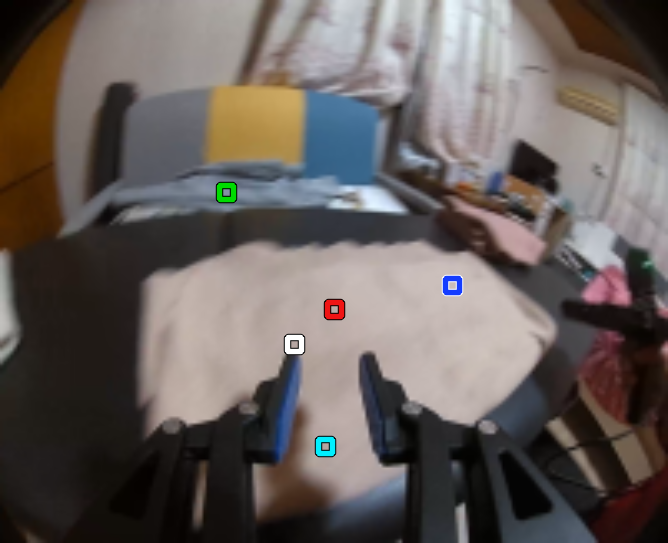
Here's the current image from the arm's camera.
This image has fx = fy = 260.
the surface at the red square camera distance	9.1 inches
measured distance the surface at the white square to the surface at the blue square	8.7 inches
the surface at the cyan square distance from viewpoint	5.4 inches
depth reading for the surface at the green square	28.4 inches
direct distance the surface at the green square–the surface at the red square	26.5 inches
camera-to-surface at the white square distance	7.7 inches
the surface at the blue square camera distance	12.0 inches
